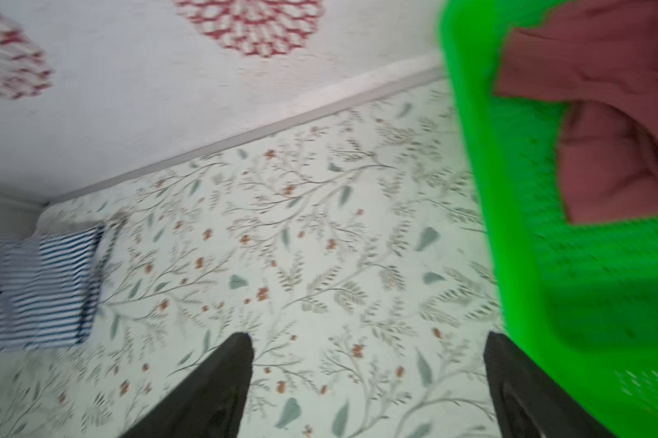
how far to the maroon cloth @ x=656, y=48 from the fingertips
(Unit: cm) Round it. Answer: 37 cm
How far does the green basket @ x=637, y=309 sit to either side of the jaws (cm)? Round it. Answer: 22 cm right
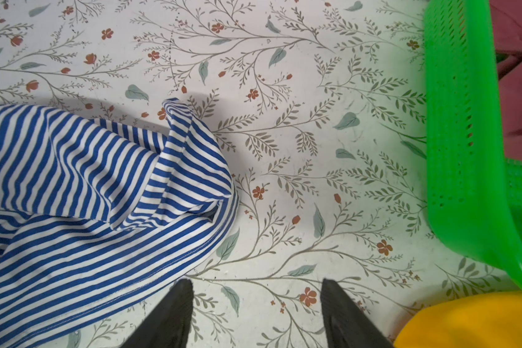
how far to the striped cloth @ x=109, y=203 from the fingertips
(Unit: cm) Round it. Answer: 17 cm
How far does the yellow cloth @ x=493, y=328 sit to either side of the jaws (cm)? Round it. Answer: 21 cm right
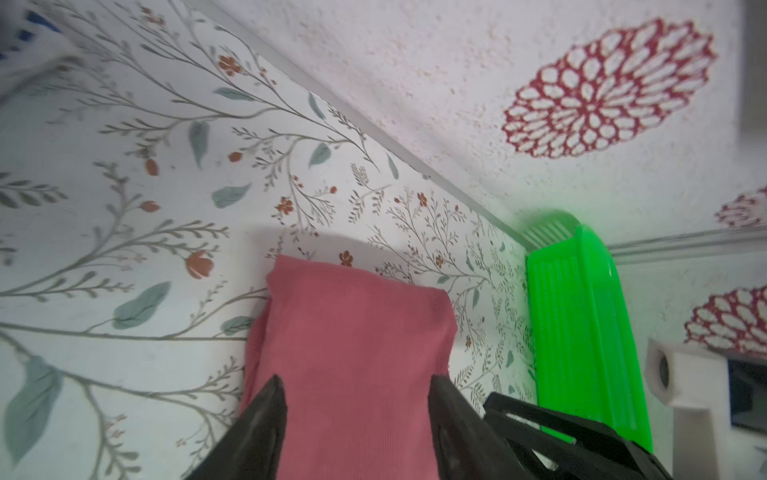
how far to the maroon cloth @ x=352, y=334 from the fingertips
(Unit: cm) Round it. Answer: 11 cm
